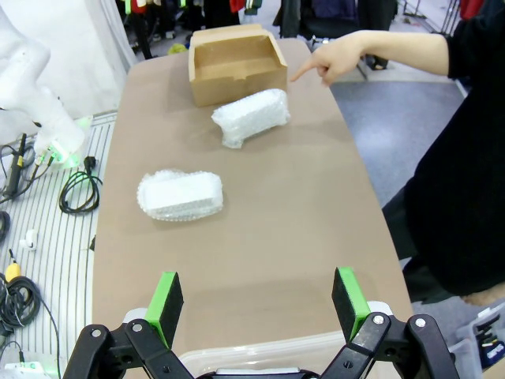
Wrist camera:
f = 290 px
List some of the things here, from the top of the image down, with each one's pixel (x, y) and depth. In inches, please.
- black chair: [294, 18]; 74.9 in
- brown cardboard box: [233, 63]; 32.0 in
- bubble wrapped package: [241, 119]; 23.3 in
- bubble wrapped package: [167, 195]; 19.5 in
- black coiled cable: [92, 202]; 29.6 in
- clear plastic container: [314, 354]; 16.5 in
- clear plastic container: [468, 361]; 37.5 in

